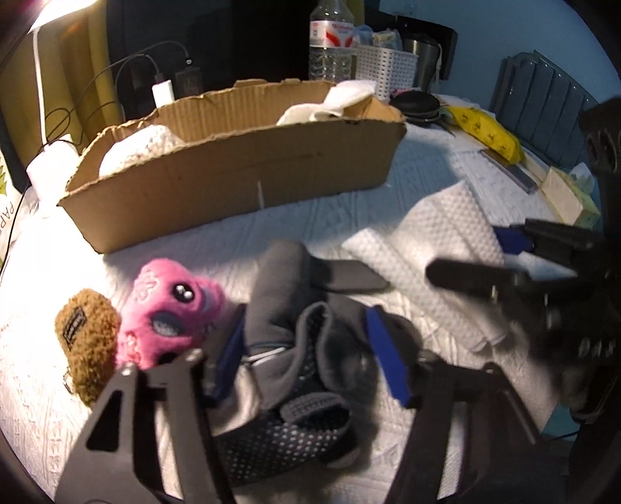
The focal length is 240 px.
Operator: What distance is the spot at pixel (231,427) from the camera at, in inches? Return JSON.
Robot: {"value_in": 3.4}
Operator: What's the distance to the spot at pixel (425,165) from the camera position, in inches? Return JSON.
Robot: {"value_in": 9.2}
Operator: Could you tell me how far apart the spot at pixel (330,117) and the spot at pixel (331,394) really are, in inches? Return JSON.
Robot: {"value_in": 8.7}
